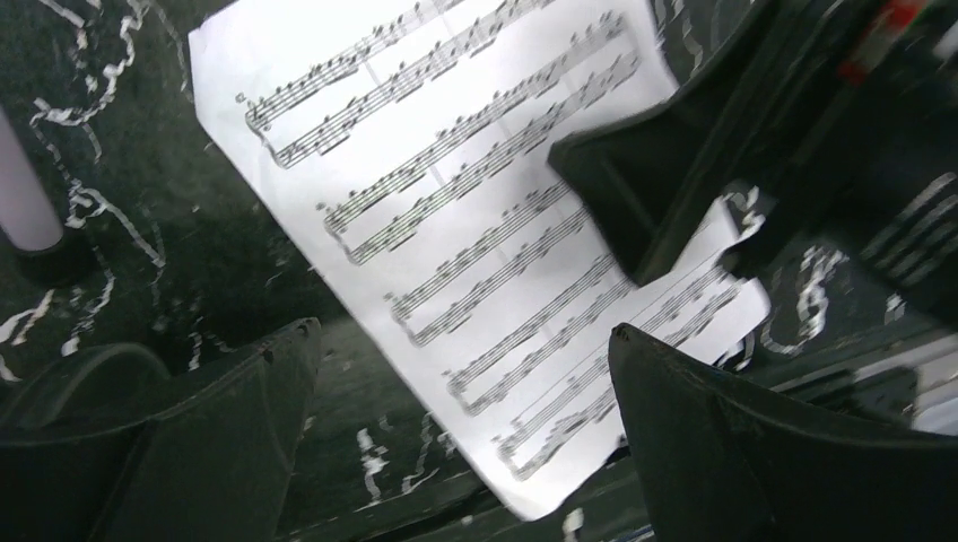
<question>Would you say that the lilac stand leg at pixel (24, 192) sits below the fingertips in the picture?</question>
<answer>No</answer>
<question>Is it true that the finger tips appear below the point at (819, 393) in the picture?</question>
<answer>No</answer>
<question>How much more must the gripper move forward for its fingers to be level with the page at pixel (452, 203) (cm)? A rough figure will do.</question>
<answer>Roughly 9 centimeters</answer>
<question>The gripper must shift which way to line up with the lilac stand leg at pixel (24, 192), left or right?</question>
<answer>Left</answer>
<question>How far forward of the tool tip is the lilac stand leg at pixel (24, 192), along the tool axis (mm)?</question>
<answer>Roughly 54 millimeters</answer>
